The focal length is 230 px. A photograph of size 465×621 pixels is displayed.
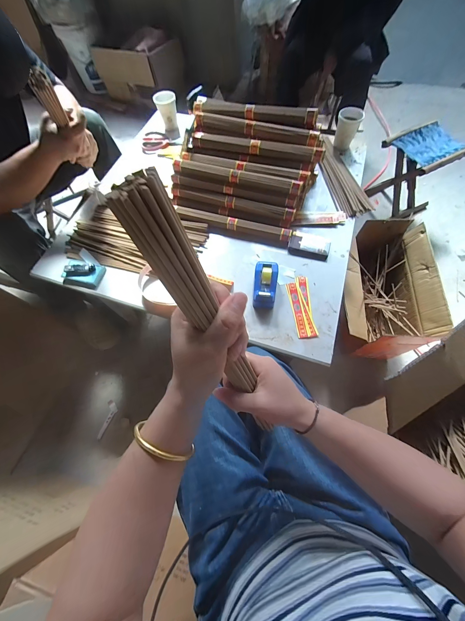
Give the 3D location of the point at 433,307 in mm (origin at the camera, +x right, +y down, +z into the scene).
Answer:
(593, -10, 686)

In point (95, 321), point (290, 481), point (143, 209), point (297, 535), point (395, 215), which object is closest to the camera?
point (143, 209)

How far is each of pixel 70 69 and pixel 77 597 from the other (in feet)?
8.456

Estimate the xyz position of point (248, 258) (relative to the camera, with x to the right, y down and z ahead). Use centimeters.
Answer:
(4.1, -13.6, 61.0)

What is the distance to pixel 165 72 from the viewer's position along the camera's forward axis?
4.600 ft

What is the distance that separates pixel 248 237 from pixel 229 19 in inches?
68.54

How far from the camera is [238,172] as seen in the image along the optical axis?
59.4 centimetres

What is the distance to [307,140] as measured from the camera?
606mm

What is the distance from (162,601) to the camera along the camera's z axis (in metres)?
0.449

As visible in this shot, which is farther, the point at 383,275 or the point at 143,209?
the point at 383,275

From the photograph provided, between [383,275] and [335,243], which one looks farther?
[383,275]

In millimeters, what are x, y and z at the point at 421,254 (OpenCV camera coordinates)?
(615, -182, 754)

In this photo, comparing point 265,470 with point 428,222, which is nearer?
point 265,470

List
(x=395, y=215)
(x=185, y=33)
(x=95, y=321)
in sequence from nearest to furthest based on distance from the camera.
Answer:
(x=95, y=321) → (x=395, y=215) → (x=185, y=33)

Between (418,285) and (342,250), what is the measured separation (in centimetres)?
35.4

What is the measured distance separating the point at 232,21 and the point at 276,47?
0.355 m

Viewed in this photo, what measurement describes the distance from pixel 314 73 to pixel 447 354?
137.3 cm

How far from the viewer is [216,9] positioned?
54.37 inches

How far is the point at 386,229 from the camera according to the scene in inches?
31.69

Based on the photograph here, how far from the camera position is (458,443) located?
1.711 ft

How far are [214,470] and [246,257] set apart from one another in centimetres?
46.9

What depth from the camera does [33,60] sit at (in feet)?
2.135

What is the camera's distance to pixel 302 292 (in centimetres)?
55.8
